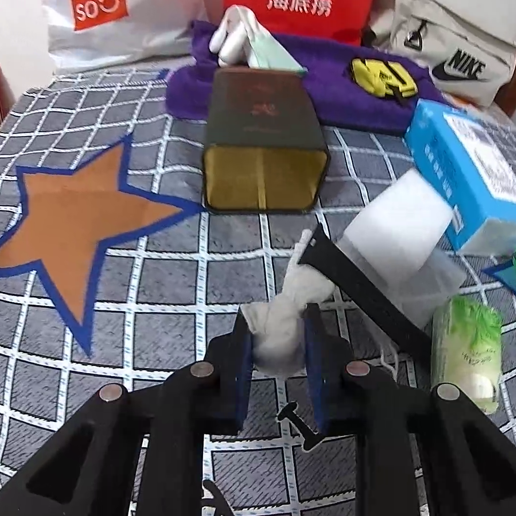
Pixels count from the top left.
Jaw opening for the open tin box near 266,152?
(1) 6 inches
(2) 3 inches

2

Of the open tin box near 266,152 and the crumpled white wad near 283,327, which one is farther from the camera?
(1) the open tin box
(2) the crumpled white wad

1

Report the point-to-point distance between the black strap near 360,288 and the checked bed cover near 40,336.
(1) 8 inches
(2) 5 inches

1

